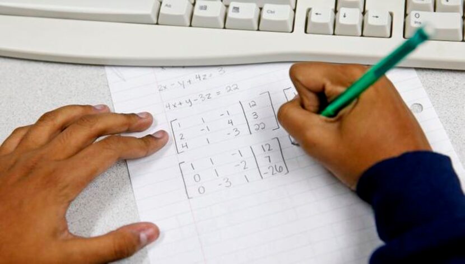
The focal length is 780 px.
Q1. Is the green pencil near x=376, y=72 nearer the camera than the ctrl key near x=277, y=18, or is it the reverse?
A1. the green pencil

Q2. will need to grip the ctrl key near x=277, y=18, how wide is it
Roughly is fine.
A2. approximately 1 inch

